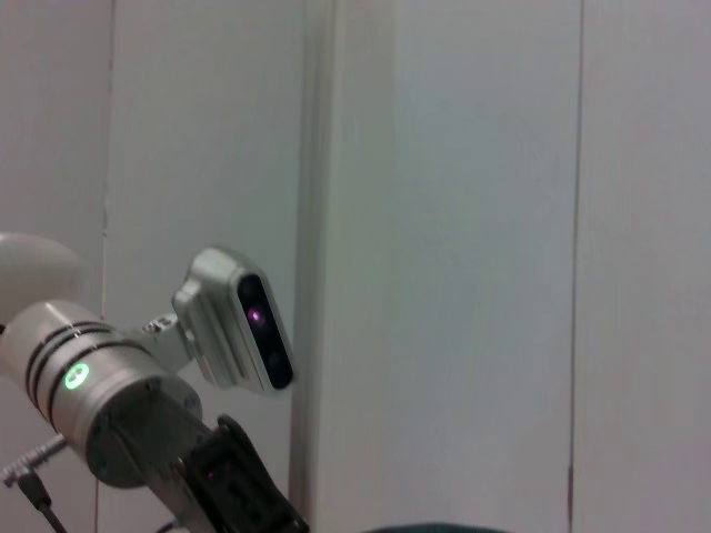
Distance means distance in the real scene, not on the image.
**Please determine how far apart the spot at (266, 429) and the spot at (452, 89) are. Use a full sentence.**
A straight line from the spot at (266, 429) to the spot at (452, 89) would be 881 mm long.

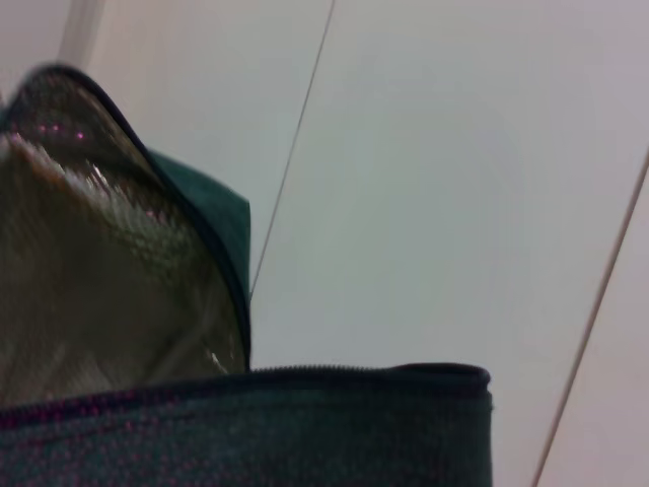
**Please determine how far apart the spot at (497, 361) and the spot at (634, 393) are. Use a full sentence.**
A straight line from the spot at (497, 361) to the spot at (634, 393) would be 90 mm long.

